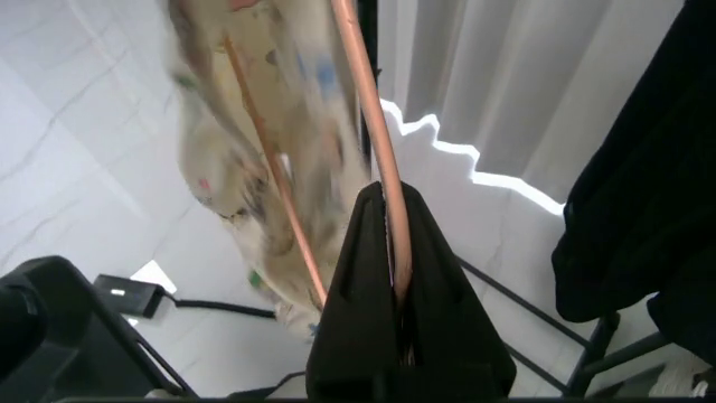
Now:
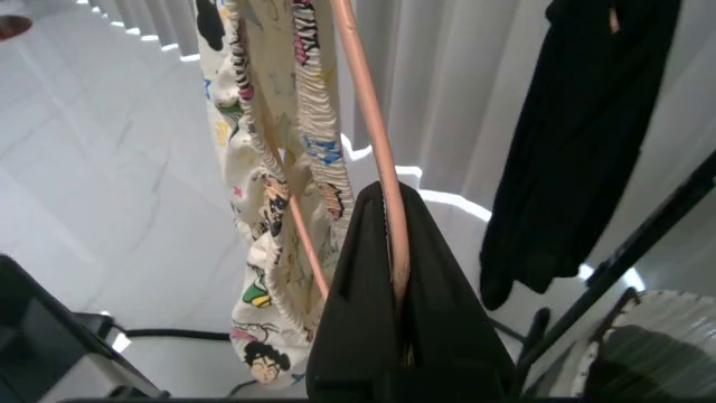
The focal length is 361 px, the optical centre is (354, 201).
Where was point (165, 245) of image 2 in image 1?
[212, 215]
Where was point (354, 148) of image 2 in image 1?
[405, 120]
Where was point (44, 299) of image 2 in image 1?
[103, 315]
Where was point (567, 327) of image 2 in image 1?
[654, 348]
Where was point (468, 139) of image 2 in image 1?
[541, 119]
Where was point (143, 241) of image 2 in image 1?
[191, 209]
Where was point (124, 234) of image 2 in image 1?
[173, 201]
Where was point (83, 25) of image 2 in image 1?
out of view
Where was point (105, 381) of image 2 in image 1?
out of view
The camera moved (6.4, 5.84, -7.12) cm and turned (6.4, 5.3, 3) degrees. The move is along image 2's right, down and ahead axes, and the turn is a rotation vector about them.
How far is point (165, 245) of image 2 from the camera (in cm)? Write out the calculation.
Same point in image 1: (212, 215)
Lens distortion: small
Corrected for the turn = (212, 215) rotated by (-6.4, -5.3, -3) degrees = (172, 266)
Shift in y = 266 - 245 = 21 px
Pixels from centre = 266 - 201 = 65 px
Depth = (focal length × move down - pixels from centre × move ahead) / shift = (361 × 5.84 - 65 × (-7.12)) / 21 = (2108.24 - (-462.8)) / 21 = 2571.04 / 21 = 122.4 cm
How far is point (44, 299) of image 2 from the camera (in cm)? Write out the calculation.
Same point in image 1: (103, 315)
Lens distortion: too large to triangulate
Estimated depth ≈ 38.7 cm
